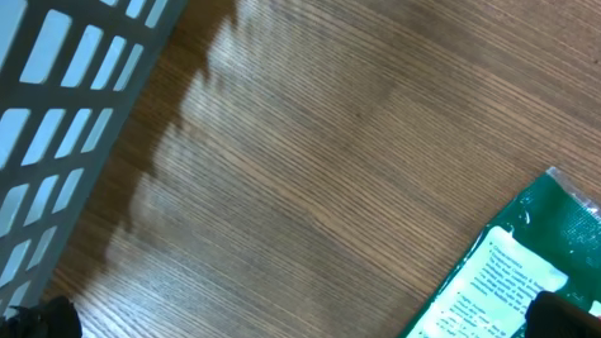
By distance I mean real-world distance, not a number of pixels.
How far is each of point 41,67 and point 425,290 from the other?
234mm

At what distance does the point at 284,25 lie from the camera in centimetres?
25.5

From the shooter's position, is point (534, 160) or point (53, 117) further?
point (534, 160)

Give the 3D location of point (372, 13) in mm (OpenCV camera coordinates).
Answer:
(44, -94, 249)

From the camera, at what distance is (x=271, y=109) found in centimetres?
26.0

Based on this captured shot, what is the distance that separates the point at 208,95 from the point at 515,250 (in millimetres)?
210

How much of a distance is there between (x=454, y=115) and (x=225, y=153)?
0.14 m

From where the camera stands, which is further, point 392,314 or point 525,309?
point 392,314

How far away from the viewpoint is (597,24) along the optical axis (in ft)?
0.77

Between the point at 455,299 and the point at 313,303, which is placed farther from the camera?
the point at 313,303

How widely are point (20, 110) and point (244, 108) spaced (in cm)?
12.6

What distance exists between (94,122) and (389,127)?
169 millimetres

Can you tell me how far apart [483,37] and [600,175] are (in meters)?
0.11

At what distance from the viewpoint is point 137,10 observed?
20.3cm

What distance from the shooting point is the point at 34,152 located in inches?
7.27

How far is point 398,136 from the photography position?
9.93 inches

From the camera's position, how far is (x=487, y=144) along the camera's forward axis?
24.7 centimetres

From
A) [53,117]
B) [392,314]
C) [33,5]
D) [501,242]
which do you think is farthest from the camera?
[392,314]

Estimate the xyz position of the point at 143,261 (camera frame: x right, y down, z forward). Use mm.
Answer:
(-105, 62, 278)

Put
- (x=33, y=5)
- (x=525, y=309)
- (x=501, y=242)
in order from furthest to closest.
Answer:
(x=501, y=242) → (x=33, y=5) → (x=525, y=309)

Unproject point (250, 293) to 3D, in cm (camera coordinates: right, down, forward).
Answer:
(-3.3, 8.2, 27.1)

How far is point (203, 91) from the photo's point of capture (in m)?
0.26

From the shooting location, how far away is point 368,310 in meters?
0.26
